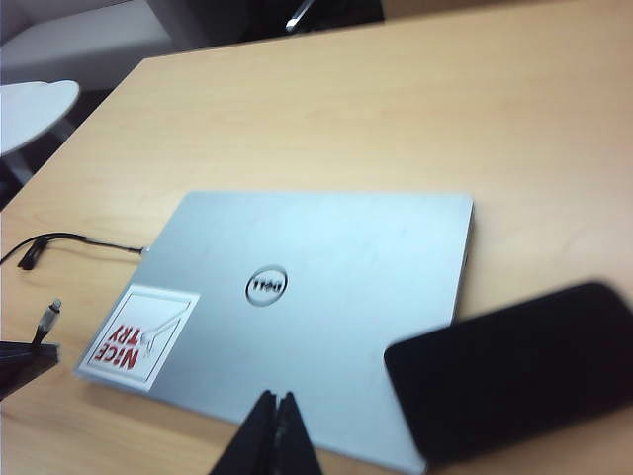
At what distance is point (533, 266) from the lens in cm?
35.0

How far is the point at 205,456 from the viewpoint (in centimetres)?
33.6

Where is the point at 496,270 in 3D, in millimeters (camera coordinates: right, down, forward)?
(138, 27, 358)

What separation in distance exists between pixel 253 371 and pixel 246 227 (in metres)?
0.158

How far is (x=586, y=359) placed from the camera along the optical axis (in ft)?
0.932

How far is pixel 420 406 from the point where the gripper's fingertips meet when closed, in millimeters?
210

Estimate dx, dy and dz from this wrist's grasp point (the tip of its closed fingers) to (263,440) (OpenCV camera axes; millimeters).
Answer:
(-2, 1, -12)

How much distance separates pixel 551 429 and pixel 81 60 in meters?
2.623

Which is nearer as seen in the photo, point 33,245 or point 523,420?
point 523,420

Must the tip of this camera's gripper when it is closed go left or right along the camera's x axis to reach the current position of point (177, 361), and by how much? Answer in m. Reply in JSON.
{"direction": "left", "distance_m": 0.111}

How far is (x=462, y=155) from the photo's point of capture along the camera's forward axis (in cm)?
45.3

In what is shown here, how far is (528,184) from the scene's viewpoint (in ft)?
1.324

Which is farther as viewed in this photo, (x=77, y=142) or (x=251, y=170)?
(x=77, y=142)

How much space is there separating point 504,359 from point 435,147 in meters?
0.250

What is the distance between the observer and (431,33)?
631 millimetres

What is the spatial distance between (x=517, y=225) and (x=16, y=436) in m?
0.483

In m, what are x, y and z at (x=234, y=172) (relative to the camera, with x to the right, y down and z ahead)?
(-0.109, -0.079, 0.561)

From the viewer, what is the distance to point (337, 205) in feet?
1.419

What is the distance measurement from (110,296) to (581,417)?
442 mm

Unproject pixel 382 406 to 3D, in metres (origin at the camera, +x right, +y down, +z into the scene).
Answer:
(0.040, 0.112, 0.298)

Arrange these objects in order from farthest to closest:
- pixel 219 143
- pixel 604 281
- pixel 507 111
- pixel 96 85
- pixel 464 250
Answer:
1. pixel 96 85
2. pixel 219 143
3. pixel 507 111
4. pixel 464 250
5. pixel 604 281

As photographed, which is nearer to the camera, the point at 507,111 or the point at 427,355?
the point at 427,355

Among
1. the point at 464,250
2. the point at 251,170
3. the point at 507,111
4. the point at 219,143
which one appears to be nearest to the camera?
the point at 464,250

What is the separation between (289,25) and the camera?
186.1 centimetres

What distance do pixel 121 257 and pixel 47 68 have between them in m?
2.444

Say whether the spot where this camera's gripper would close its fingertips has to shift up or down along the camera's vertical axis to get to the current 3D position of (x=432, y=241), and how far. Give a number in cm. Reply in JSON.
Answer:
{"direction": "up", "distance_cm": 3.2}

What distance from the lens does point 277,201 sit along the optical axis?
1.525ft
